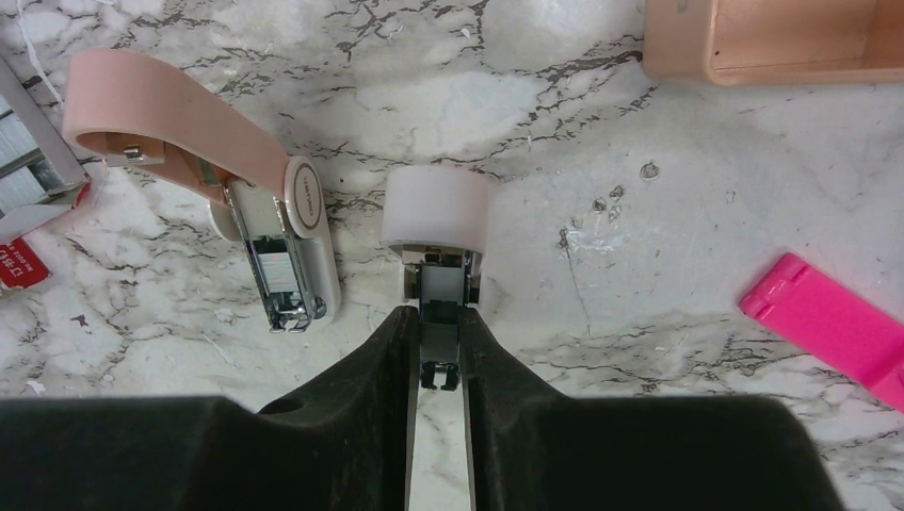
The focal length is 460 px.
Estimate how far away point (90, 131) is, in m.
0.08
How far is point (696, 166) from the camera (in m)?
0.15
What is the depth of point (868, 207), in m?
0.15
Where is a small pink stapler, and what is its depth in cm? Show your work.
Pixel: (798, 302)
Edge pixels: (820, 358), (859, 297)
Apparent span = sqrt((859 - 820)^2 + (358 - 297)^2) = 72 px
Actual span ≈ 2.5 cm
Depth = focal length * actual span / apparent span = 460 * 2.5 / 72 = 16.0 cm
